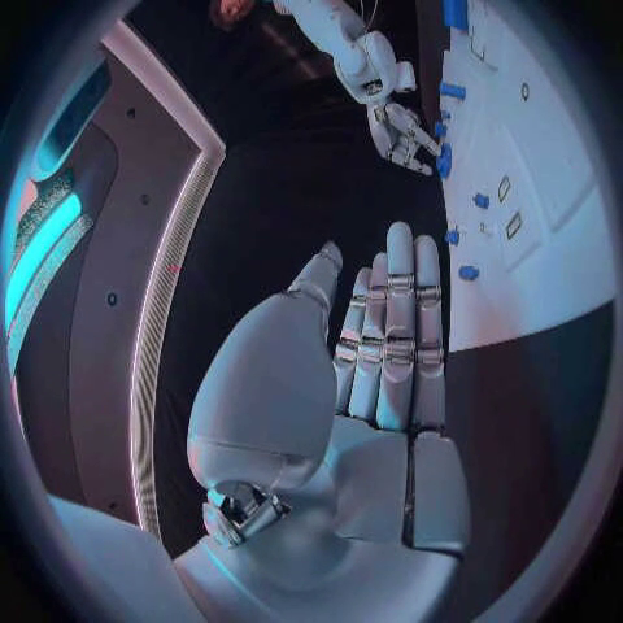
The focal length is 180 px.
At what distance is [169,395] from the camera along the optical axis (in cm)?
83.8

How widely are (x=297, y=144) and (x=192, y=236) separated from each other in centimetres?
91.9

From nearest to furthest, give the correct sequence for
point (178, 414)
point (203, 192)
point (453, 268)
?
point (453, 268) < point (178, 414) < point (203, 192)

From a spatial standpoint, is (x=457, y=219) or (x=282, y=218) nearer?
(x=457, y=219)

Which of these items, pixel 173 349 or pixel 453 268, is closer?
pixel 453 268

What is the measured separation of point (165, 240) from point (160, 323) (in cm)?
48.3

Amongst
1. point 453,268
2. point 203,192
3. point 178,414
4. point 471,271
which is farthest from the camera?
point 203,192

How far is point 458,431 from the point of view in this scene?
0.594 feet

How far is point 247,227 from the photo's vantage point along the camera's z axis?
914 millimetres

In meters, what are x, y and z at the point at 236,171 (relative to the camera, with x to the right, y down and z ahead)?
(-0.596, -0.855, 1.107)

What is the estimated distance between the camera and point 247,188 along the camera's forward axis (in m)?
1.01

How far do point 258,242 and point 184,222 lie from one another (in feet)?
2.53

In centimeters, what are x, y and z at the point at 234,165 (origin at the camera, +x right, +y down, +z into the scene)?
(-65.2, -94.7, 115.0)

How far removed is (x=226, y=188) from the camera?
109.2 centimetres

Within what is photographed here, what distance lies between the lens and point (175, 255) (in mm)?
1007

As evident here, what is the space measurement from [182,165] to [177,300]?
0.98 meters

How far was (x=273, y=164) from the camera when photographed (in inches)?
38.95

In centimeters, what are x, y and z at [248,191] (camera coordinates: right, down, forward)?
(-43.0, -62.4, 99.4)

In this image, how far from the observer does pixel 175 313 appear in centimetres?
94.9

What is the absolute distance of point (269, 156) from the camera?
3.365 ft

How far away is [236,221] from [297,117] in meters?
0.84

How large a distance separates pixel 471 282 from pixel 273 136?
1.48m

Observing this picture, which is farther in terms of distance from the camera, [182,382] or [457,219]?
[182,382]
